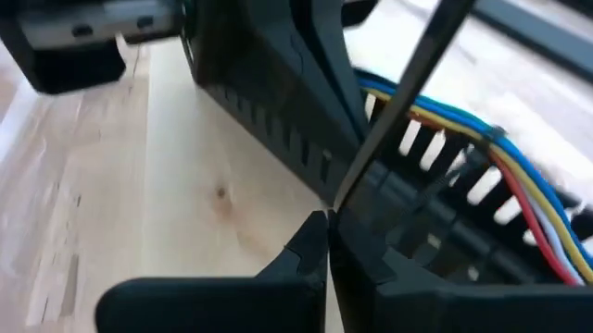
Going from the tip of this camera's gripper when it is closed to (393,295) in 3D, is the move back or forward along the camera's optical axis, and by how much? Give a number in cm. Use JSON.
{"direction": "back", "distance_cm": 5.8}

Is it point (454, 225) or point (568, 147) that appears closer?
point (454, 225)

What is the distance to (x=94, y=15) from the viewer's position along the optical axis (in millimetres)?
100

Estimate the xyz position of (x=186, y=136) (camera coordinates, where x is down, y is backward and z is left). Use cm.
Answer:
(-1.9, -18.8, 7.0)

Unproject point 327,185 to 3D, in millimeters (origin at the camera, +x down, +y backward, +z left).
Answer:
(9, -147, -15)

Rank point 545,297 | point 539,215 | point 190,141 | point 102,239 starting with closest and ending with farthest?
point 545,297, point 539,215, point 102,239, point 190,141

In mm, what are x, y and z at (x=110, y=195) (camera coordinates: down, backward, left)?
(15, -159, 100)

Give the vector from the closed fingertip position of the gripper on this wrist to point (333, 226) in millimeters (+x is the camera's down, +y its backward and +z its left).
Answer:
(-1, 20, 0)

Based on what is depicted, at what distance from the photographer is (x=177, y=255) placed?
0.139m

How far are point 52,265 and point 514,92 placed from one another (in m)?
0.315

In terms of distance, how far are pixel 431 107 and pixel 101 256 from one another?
162 millimetres

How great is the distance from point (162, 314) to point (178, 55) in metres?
0.253

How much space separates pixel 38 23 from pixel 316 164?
0.365 ft

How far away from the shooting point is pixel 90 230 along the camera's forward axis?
14.5 cm

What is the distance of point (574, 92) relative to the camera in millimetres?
236

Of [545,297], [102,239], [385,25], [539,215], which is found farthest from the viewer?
[385,25]

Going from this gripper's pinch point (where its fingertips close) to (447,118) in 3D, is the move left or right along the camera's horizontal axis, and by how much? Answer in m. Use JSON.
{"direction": "right", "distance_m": 0.051}

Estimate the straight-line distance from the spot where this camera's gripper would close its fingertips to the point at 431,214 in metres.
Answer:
0.050

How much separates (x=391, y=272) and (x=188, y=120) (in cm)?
17.2

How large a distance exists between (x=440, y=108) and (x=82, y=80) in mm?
145

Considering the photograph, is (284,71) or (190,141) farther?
(190,141)

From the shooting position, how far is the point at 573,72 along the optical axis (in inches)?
9.91

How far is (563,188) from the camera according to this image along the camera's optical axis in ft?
0.570

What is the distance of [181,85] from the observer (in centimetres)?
22.1

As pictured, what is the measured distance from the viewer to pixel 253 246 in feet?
0.472

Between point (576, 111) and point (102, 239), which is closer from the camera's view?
point (102, 239)

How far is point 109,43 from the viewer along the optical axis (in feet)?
0.397
